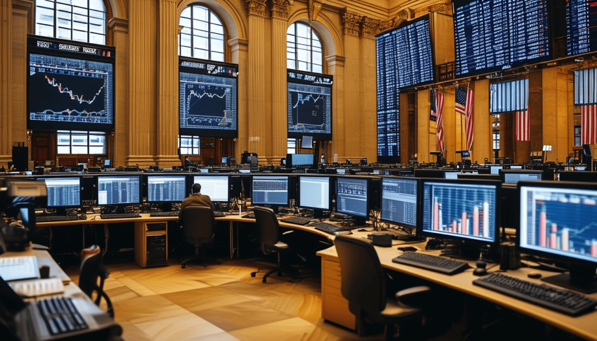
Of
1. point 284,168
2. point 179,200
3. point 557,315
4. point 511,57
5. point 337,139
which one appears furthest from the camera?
point 337,139

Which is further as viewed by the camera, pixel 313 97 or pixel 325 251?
pixel 313 97

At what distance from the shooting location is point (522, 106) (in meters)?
10.9

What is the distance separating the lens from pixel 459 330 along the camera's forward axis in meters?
3.41

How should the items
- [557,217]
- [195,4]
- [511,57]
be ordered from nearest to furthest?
[557,217] < [511,57] < [195,4]

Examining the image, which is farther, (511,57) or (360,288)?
(511,57)

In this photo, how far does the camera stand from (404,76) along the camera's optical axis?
13453mm

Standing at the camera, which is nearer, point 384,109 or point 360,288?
point 360,288

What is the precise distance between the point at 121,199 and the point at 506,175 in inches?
191

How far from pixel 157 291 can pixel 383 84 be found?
1170 centimetres

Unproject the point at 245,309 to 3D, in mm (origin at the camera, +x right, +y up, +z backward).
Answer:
(-499, -1303, -3982)

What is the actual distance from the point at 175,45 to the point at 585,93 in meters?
10.4

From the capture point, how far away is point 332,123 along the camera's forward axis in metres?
15.7

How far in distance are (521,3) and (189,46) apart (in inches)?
362

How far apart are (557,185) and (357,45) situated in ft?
49.7

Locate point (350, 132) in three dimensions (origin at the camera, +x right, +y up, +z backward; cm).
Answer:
(198, 144, -1612)

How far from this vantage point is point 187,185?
18.8 ft

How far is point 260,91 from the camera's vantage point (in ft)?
45.0

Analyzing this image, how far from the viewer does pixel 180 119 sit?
12211 millimetres

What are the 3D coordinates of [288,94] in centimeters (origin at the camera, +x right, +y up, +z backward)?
(-33, 259, -1443)

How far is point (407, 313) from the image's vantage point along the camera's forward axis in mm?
2469

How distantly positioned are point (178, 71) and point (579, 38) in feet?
32.0

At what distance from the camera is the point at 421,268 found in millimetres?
2621
